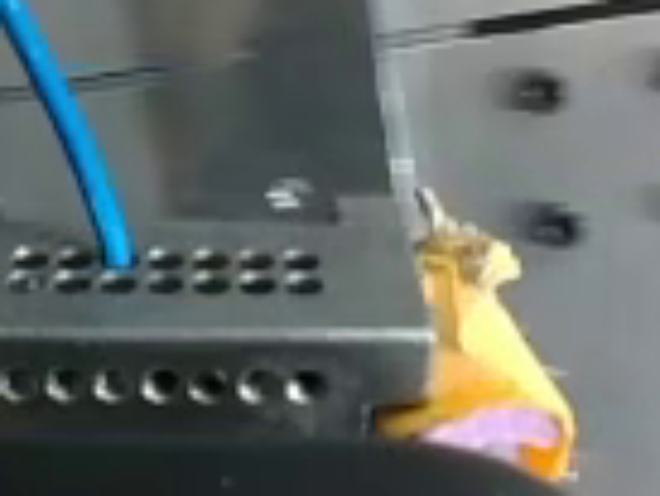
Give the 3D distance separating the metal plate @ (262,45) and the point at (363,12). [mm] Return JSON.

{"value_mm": 25}

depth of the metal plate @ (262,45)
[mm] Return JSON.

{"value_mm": 341}

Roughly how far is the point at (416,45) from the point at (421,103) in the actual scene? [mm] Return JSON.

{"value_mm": 14}

